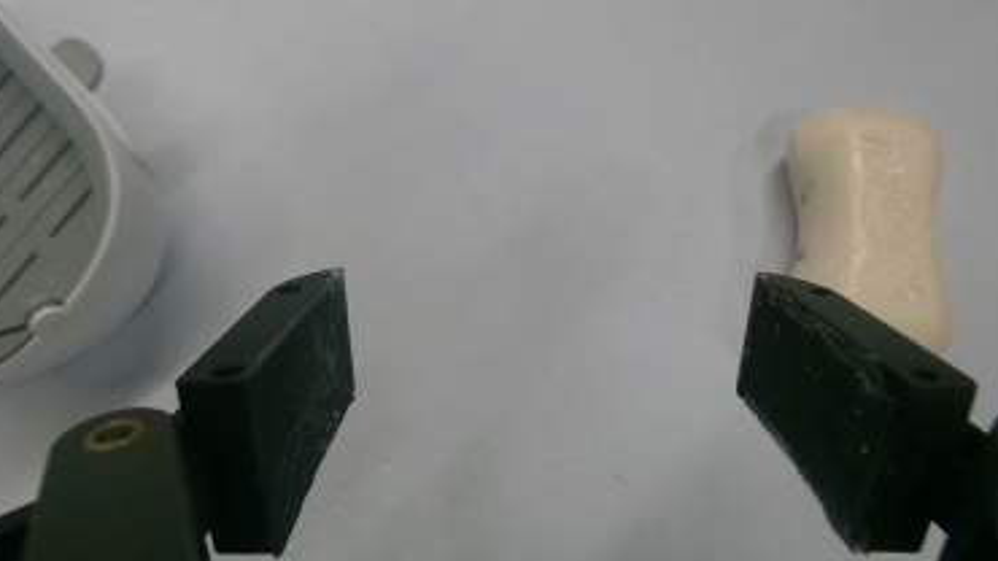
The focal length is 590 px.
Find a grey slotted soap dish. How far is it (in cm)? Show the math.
Location: (49, 235)
Edge pixels: (49, 57), (49, 365)
Apparent span = 365 - 57 = 308 px
Real span ≈ 8.5 cm
Depth = focal length · real span / apparent span = 590 · 8.5 / 308 = 16.3 cm
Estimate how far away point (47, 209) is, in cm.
17.0
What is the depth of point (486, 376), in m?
0.196
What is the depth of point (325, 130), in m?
0.220
